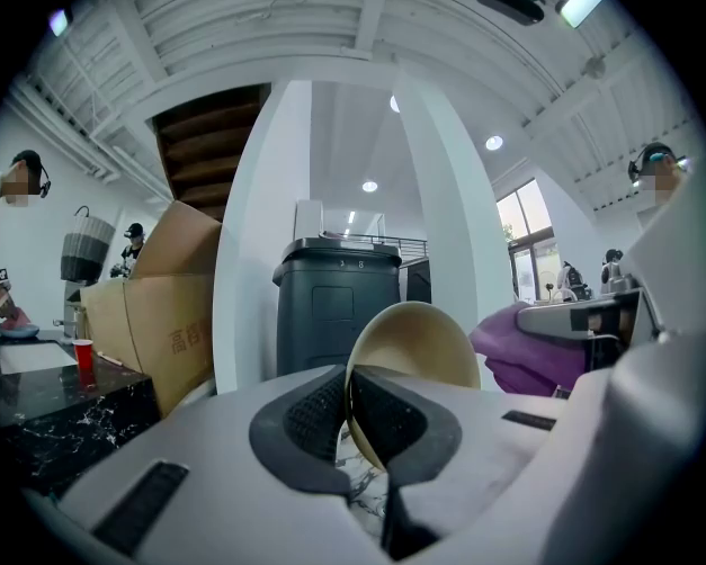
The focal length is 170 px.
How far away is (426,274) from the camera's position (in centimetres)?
87.7

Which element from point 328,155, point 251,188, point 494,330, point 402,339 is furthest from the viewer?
point 328,155

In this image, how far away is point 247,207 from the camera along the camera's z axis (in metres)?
0.58

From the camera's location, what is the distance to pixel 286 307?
60.6 centimetres

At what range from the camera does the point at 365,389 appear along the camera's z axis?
0.09 m

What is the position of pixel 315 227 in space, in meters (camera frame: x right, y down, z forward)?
(-0.384, -0.568, 1.689)

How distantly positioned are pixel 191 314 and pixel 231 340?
8.71 inches

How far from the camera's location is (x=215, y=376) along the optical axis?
480 mm

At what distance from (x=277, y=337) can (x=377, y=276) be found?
0.48 metres

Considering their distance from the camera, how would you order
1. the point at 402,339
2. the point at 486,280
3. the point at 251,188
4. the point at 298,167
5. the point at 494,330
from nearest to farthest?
1. the point at 402,339
2. the point at 494,330
3. the point at 486,280
4. the point at 251,188
5. the point at 298,167

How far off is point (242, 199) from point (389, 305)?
75.6 centimetres

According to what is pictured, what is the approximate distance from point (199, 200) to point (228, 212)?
65.63 inches

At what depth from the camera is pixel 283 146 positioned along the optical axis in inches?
37.68

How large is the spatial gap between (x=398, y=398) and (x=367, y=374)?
0.092 feet

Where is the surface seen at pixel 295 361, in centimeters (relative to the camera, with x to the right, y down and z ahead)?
(-20.7, 28.9, 56.5)

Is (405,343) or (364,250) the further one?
(364,250)

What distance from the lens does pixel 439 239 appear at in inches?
24.46

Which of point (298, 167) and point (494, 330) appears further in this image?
point (298, 167)

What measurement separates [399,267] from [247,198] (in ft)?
2.41

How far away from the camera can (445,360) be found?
0.13 m

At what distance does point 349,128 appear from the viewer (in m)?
2.30

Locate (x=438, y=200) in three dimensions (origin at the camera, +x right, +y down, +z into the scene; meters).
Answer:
(0.347, -0.330, 0.609)

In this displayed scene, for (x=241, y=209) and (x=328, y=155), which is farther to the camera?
(x=328, y=155)
